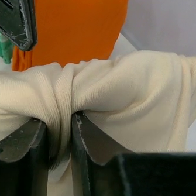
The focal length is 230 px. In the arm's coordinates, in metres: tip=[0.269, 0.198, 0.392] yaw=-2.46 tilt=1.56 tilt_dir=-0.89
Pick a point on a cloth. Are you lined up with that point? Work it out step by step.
Cloth: at (113, 86)
Where the gripper would land if lowered vertically: (60, 107)
Offset right in the picture ≈ 0.027 m
Offset up in the picture ≈ 0.000 m
Picture right, in the arm's axes = (cos(yaw), sin(yaw)) = (cos(-2.46), sin(-2.46)) = (-0.777, -0.630)
Picture up, in the arm's axes = (-sin(yaw), cos(yaw)) = (0.630, -0.777)
Move = offset right * picture right + offset up * picture up = 0.027 * (-0.777, -0.630) + 0.000 * (0.630, -0.777) = (-0.021, -0.017) m
New position = tip + move = (0.269, 0.198) + (-0.021, -0.017) = (0.248, 0.181) m
Length of the move = sqrt((-0.021)^2 + (-0.017)^2) = 0.027 m
Lined up (within 0.02 m)? 0.027 >= 0.02, so no
